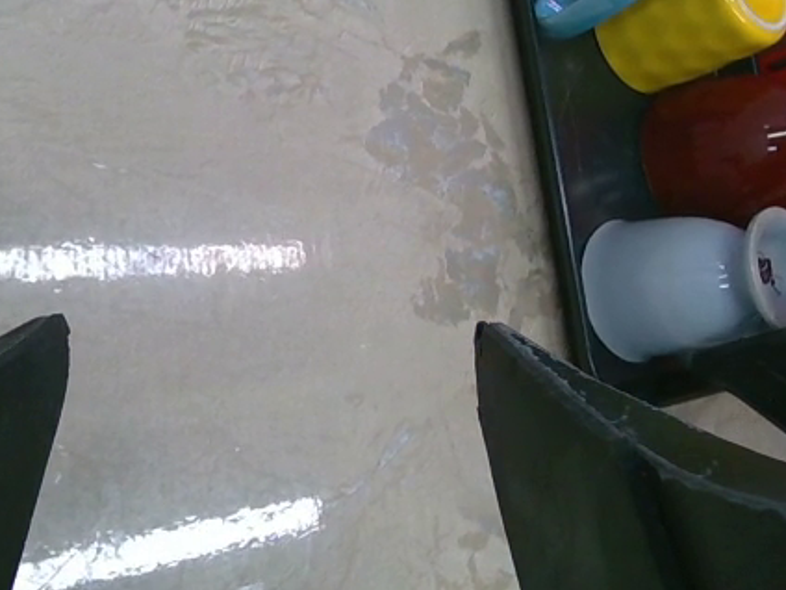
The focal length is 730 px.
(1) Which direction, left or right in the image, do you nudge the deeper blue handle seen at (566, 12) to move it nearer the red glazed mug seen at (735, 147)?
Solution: right
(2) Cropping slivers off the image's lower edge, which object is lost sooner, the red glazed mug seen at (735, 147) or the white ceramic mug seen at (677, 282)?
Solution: the white ceramic mug
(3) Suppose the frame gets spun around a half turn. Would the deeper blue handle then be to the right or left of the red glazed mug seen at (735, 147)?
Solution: right
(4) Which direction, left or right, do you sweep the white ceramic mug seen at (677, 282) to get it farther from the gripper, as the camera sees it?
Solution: right
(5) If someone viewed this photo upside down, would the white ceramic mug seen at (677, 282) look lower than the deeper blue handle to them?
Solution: no
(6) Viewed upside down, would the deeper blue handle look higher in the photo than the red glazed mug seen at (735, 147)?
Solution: no
